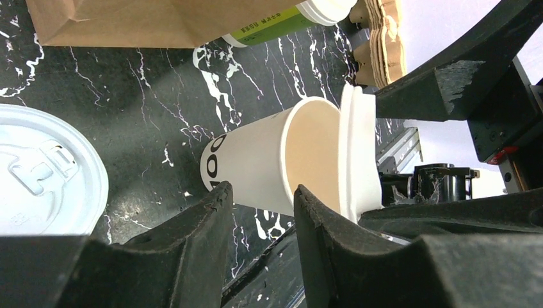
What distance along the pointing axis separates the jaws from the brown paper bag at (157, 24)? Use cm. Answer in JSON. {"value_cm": 10.7}
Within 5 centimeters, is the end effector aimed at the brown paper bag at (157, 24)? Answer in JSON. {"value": false}
